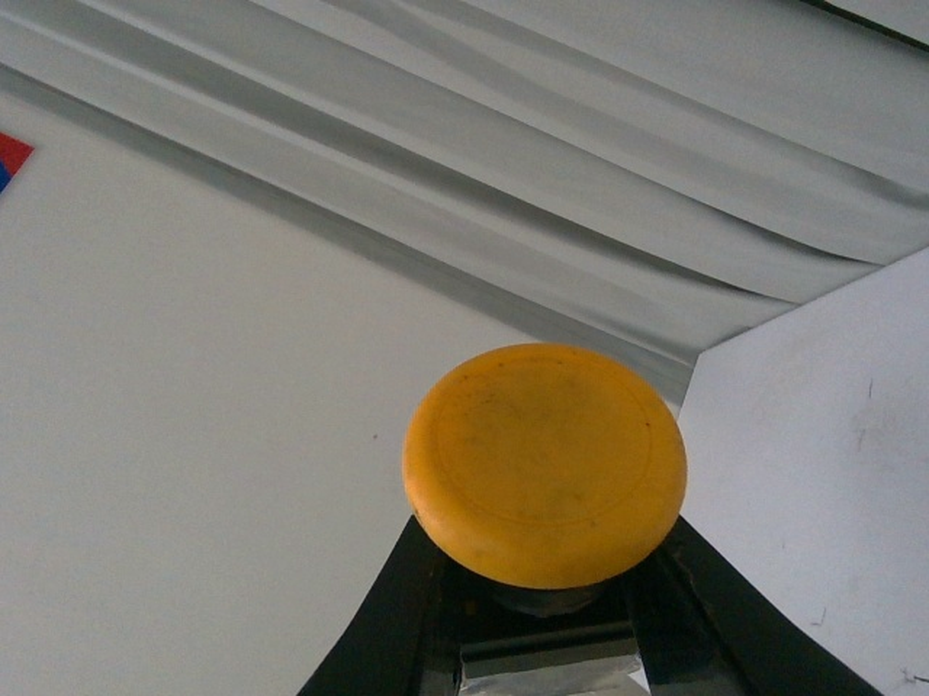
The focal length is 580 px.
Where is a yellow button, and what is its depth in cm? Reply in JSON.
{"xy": [545, 460], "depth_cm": 7.0}
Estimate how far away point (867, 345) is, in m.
0.541
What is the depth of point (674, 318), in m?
0.788
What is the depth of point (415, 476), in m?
0.071
